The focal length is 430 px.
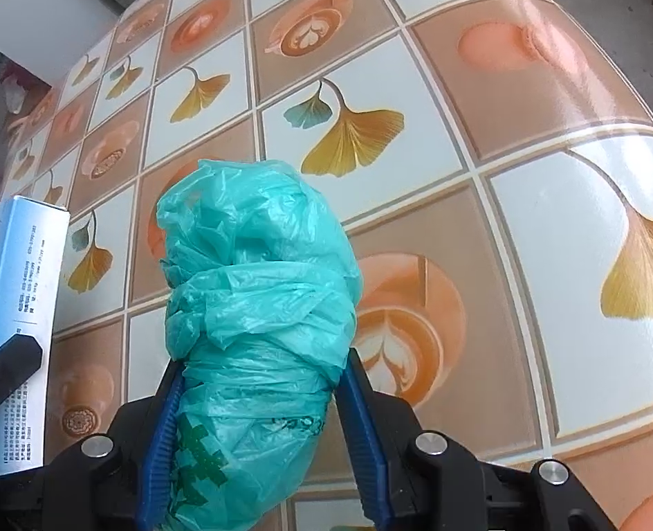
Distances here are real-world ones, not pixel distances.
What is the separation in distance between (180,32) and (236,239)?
0.328 m

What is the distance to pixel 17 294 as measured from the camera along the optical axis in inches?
5.83

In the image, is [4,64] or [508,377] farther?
[4,64]

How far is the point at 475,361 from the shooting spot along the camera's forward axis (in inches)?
5.23

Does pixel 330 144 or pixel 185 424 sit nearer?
pixel 185 424

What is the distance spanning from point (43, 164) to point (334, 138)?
36.9 cm

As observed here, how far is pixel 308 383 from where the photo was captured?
0.331 feet

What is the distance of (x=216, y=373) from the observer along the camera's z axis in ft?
0.314

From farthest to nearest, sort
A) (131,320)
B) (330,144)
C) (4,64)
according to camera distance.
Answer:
(4,64), (131,320), (330,144)

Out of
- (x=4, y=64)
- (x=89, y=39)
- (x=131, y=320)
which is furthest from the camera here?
(x=4, y=64)

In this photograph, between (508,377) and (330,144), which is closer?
(508,377)

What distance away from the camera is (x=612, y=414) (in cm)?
10.3

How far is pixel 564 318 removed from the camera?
0.121 metres

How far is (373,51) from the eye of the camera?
0.204m

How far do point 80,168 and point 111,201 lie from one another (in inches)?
3.42

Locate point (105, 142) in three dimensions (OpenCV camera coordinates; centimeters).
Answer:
(-18.7, -10.7, 32.1)

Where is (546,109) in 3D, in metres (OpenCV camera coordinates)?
(0.090, -0.061, 0.147)

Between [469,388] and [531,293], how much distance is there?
1.45 inches

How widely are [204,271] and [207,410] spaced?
0.034 meters

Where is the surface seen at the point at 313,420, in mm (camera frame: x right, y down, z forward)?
(-2, 38, 101)

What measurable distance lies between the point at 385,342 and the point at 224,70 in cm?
22.2

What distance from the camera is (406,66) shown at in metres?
0.189

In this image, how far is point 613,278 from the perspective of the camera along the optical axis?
116mm
